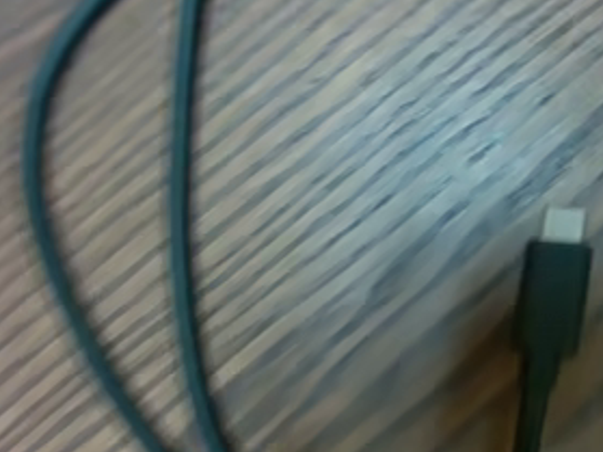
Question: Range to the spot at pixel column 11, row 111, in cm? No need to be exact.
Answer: About 16 centimeters.

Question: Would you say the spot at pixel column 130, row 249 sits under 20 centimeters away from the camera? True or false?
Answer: True

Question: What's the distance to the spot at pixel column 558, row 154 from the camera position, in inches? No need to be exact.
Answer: Close to 5 inches.

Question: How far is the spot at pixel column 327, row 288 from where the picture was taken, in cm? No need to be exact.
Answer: 14 centimeters from the camera.

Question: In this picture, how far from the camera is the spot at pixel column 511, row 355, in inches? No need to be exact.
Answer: It's 5 inches away.

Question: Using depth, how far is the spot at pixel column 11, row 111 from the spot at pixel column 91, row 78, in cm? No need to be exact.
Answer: Roughly 2 centimeters in a straight line.

